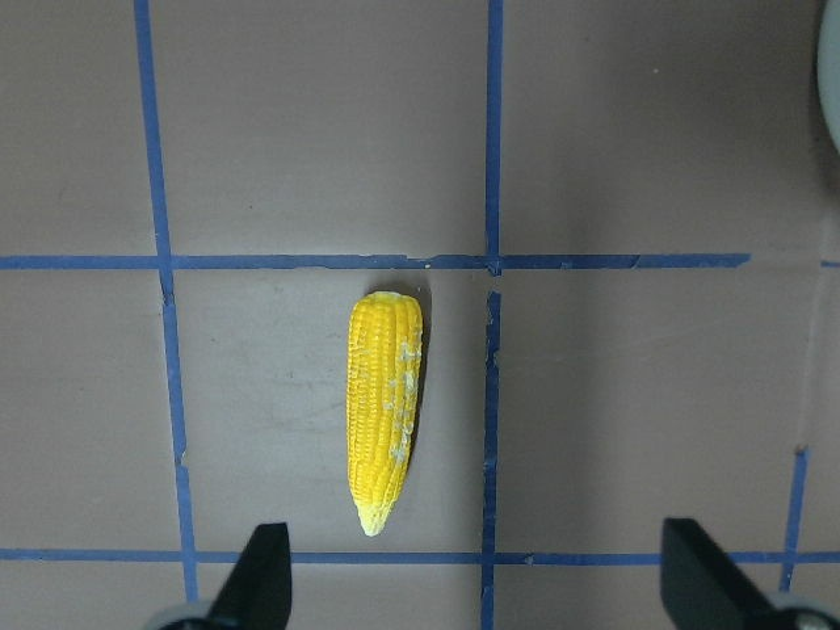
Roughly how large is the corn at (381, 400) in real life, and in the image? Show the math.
Real size ≈ 18.3 cm
Endpoints: (374, 535), (387, 292)
Size in pixels = √((387 − 374)² + (535 − 292)²) = 243 px
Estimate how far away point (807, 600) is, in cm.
49.2
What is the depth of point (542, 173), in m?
0.425
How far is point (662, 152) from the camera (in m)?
0.421
